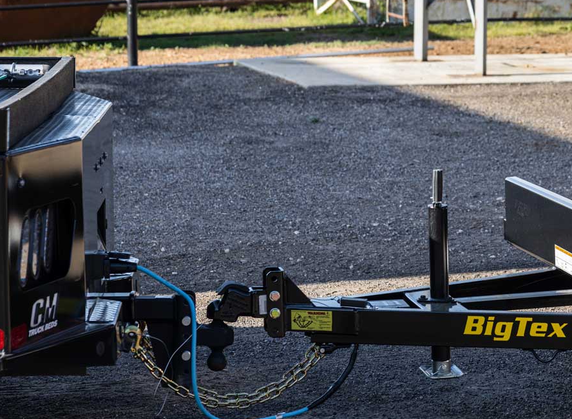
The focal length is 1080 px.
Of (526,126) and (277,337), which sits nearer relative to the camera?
(277,337)

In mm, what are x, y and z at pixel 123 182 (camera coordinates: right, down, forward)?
(-1233, -205, 8249)

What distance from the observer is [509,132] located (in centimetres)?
988

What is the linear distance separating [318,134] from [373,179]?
180 centimetres

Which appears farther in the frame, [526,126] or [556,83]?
[556,83]

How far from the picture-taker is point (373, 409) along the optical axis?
4172 millimetres

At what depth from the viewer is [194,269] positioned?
6.01m

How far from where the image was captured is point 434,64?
45.3 feet

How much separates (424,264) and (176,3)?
573 inches

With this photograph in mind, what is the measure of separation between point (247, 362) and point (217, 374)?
0.18 meters

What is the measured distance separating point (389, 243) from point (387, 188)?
1.45m

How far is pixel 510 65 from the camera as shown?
45.2ft

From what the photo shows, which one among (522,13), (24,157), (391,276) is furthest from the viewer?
(522,13)

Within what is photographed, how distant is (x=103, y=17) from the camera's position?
19495mm

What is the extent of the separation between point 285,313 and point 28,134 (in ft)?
3.57

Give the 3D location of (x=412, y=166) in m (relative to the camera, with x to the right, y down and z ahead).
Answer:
(1.01, -0.35, 8.67)

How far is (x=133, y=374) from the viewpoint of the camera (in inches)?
180

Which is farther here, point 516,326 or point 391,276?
point 391,276

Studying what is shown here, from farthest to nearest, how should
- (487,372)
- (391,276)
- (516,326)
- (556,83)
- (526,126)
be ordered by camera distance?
(556,83) → (526,126) → (391,276) → (487,372) → (516,326)

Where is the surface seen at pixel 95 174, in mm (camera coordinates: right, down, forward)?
(-687, -125, 3932)

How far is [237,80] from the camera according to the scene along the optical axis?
12.7m

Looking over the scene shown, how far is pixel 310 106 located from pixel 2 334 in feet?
26.9

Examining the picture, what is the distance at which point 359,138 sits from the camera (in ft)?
32.0
